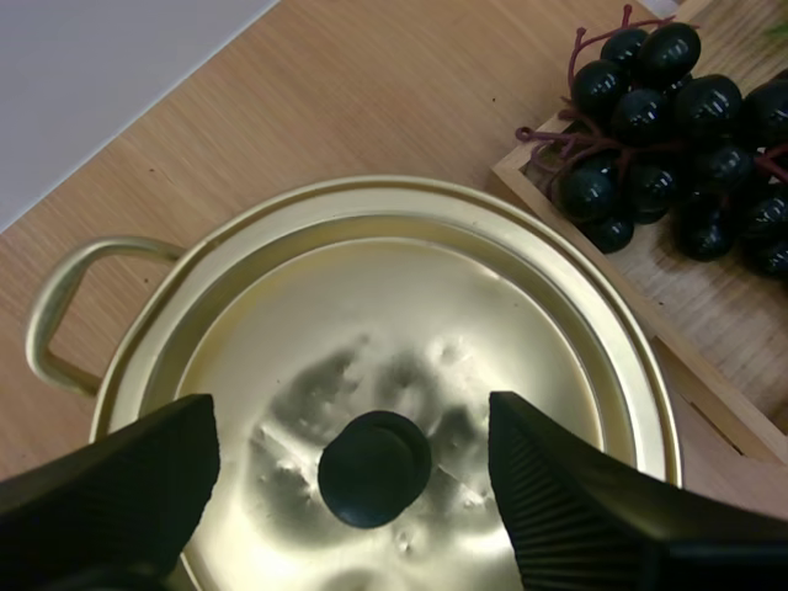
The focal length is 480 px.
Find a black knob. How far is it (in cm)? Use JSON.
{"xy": [376, 468], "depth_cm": 11.3}
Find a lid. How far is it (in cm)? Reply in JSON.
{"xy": [406, 309], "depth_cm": 14.8}
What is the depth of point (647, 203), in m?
0.179
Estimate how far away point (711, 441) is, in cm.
20.3
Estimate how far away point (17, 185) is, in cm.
23.8
